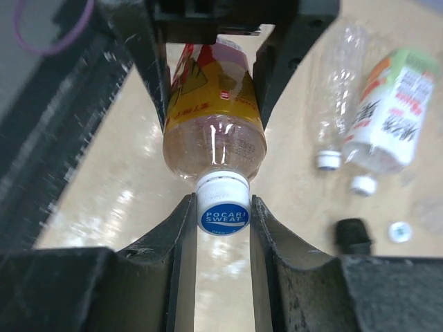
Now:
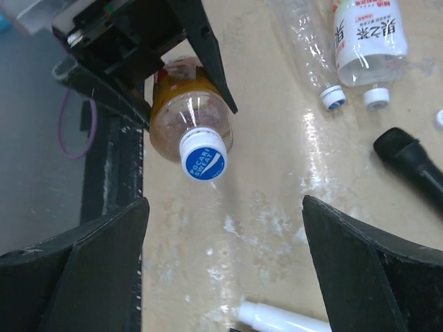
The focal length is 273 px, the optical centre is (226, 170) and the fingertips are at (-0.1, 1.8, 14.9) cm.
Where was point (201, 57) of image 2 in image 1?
[269, 78]
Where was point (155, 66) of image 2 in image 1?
[204, 39]
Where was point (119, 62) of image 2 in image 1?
[176, 16]
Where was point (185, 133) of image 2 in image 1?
[217, 170]
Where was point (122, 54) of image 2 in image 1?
[186, 10]
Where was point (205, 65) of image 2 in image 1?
[267, 90]
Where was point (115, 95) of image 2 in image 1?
[153, 55]
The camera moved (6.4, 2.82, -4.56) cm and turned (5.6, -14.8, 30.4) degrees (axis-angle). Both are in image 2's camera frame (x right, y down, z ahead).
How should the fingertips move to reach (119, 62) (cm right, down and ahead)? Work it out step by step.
In image 1: (176, 16)
Lens distortion: small
With the camera's turn undone = (176, 16) rotated by (-5.6, 14.8, -30.4) degrees = (186, 79)
Parallax in x = 186 - 119 = 67 px
Pixels from centre = 186 - 226 = -40 px
Depth = (focal length * move right - pixels from centre * move ahead) / parallax = (273 * 6.4 - (-40) * (-4.56)) / 67 = (1747.2 - 182.4) / 67 = 1564.8 / 67 = 23.4 cm
Right of the camera = (x - centre x) * depth / focal length = (119 - 226) * 23.4 / 273 = -9.2 cm
Down from the camera = (y - centre y) * depth / focal length = (62 - 170) * 23.4 / 273 = -9.3 cm
Offset = (right, down, depth) - fingertips = (-9.2, -9.3, 23.4) - (-0.1, 1.8, 14.9) = (-9.1, -11.1, 8.5) cm
Between the fingers? no
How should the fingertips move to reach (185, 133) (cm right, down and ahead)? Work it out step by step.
In image 1: (217, 170)
Lens distortion: small
With the camera's turn undone = (217, 170) rotated by (-5.6, 14.8, -30.4) degrees = (294, 182)
Parallax in x = 294 - 185 = 109 px
Pixels from centre = 294 - 226 = 68 px
Depth = (focal length * move right - pixels from centre * move ahead) / parallax = (273 * 6.4 - 68 * (-4.56)) / 109 = (1747.2 - (-310.08)) / 109 = 2057.28 / 109 = 18.9 cm
Right of the camera = (x - centre x) * depth / focal length = (185 - 226) * 18.9 / 273 = -2.8 cm
Down from the camera = (y - centre y) * depth / focal length = (133 - 170) * 18.9 / 273 = -2.6 cm
Offset = (right, down, depth) - fingertips = (-2.8, -2.6, 18.9) - (-0.1, 1.8, 14.9) = (-2.7, -4.4, 4.0) cm
Between the fingers? no
